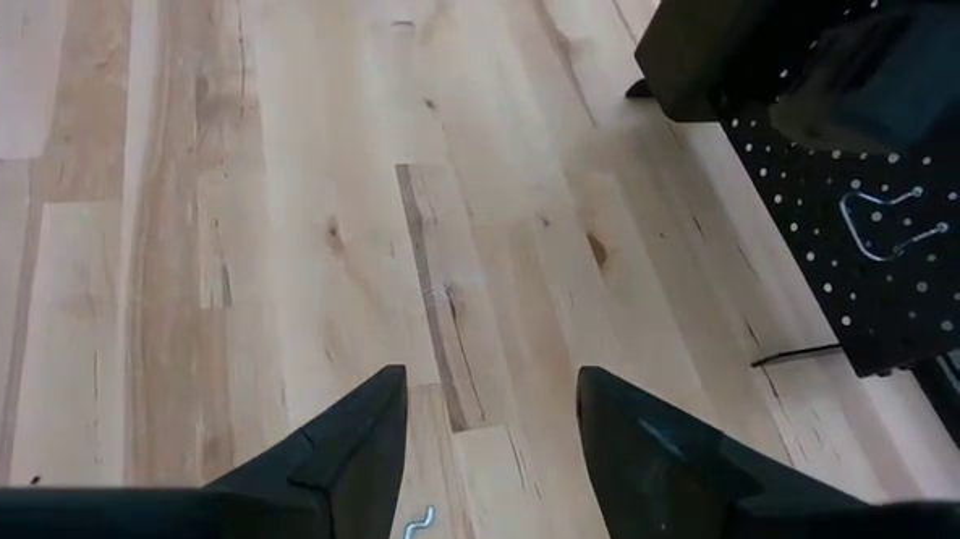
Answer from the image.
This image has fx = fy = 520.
What lateral offset separates the silver hook at [850, 225] from the gripper's fingertips (centimeters)?
Right by 25.9 cm.

Would the hand remain short of the silver hook at [850, 225] following a 42 cm forward move along its axis? (yes/no)
No.

